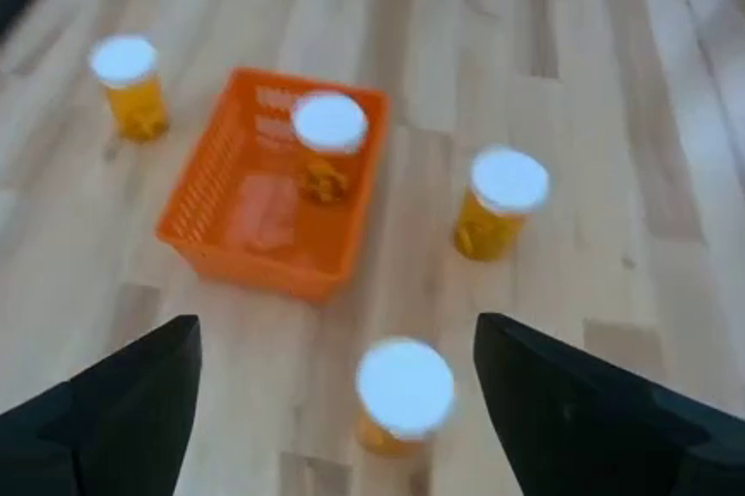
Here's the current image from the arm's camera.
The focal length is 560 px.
Estimate the distance from the fingertips to the basket seen at <199, 216>. Reply in plain English.
=> It's 10.4 inches.
